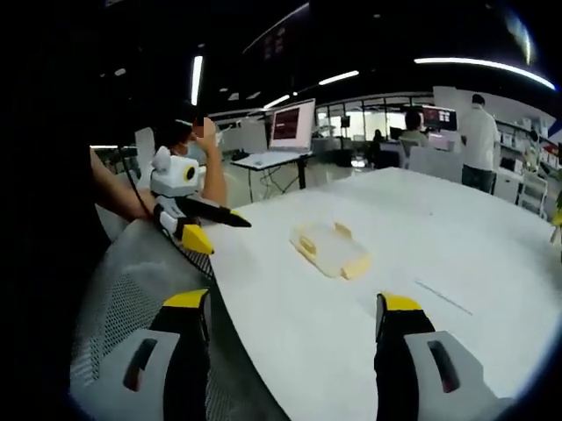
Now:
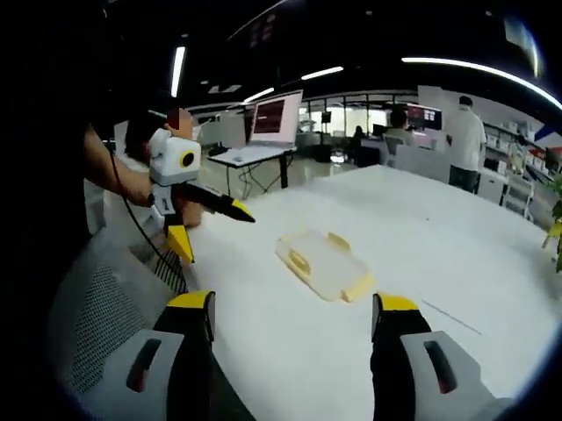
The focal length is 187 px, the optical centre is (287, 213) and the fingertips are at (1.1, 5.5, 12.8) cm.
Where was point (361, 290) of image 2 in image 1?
[359, 269]
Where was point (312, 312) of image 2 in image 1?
[315, 285]
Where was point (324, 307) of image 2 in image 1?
[327, 283]
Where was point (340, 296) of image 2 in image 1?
[340, 274]
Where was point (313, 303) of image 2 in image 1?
[317, 280]
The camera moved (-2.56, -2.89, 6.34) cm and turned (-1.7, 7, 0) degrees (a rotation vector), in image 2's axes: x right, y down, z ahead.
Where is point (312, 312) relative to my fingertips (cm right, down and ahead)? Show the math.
Match in image 1: (315, 285)
Lens distortion: too large to triangulate
Estimated depth ≈ 23.6 cm
Right of the camera ≈ 3.6 cm
Down from the camera ≈ 14.1 cm
Offset = (right, down, depth) - fingertips = (3.6, 14.1, 23.6) - (1.1, 5.5, 12.8) = (2.5, 8.6, 10.8) cm
Would closing now pinch that exact spot? no
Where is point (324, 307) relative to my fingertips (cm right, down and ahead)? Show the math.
Match in image 1: (327, 283)
Lens distortion: too large to triangulate
Estimated depth ≈ 24.3 cm
Right of the camera ≈ 5.4 cm
Down from the camera ≈ 13.7 cm
Offset = (right, down, depth) - fingertips = (5.4, 13.7, 24.3) - (1.1, 5.5, 12.8) = (4.3, 8.2, 11.5) cm
Would closing now pinch that exact spot? no
